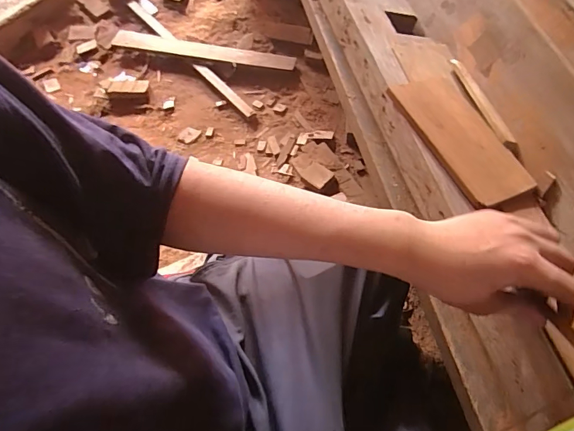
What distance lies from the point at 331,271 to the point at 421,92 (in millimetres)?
274

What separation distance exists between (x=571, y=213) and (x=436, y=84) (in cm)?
25.1

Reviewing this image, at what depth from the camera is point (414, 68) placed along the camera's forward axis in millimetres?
604

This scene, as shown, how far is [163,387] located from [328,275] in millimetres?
288

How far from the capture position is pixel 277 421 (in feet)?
1.607

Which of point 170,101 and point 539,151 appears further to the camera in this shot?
point 170,101

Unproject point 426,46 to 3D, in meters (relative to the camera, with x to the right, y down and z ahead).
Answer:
(0.218, -0.261, 0.652)

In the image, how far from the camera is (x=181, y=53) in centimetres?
118.8

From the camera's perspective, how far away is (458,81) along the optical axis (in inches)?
23.99

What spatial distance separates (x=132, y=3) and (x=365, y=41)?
0.944 m

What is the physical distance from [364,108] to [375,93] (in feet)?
0.107

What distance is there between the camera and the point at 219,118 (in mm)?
1089

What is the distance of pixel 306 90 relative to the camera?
1077 mm

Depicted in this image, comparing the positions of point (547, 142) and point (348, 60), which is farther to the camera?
point (348, 60)

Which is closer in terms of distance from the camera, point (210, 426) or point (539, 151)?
point (210, 426)

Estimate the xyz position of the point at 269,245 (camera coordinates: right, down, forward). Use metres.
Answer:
(-0.014, 0.029, 0.385)

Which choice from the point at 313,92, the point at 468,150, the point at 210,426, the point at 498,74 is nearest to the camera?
the point at 210,426

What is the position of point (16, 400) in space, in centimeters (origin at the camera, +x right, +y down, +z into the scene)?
(-12.9, 9.0, 21.1)

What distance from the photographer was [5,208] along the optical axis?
0.258 metres

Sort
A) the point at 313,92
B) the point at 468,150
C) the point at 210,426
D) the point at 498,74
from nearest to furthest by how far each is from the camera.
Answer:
the point at 210,426
the point at 468,150
the point at 498,74
the point at 313,92

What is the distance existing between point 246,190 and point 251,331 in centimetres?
23.5

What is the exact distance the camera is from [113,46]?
1220 mm

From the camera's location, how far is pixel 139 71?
1.205 metres
